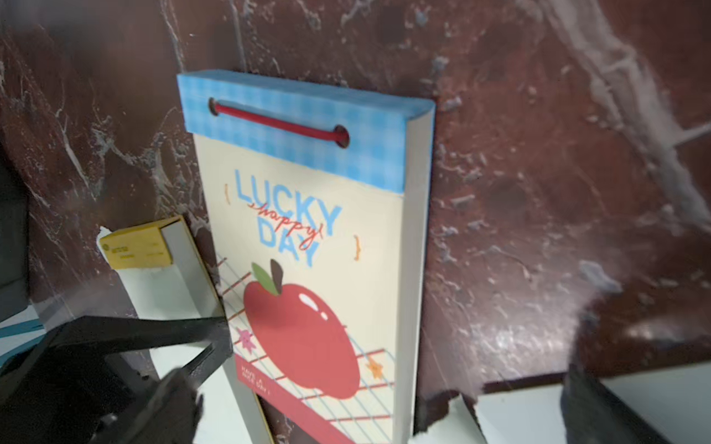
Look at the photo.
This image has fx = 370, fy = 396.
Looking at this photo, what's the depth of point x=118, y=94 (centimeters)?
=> Around 20.3 cm
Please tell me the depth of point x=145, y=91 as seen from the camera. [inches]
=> Around 7.2 in
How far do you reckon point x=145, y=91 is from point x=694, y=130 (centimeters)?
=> Around 21.0 cm
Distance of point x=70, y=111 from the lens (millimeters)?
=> Around 251 mm
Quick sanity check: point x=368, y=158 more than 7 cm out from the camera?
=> Yes
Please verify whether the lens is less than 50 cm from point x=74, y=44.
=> Yes
